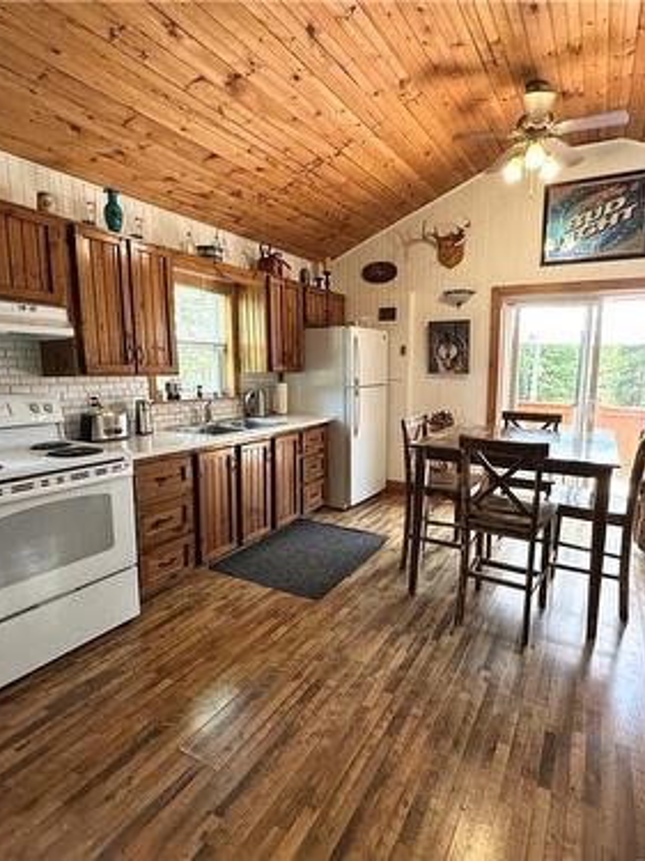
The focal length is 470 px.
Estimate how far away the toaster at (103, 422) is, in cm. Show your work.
Opposite edges: (78, 419), (130, 419)
True size ≈ 31.7 cm
Size in the image = 130 - 78 = 52 px
Distance = focal length · true size / size in the image = 470 · 31.7 / 52 = 286.5 cm
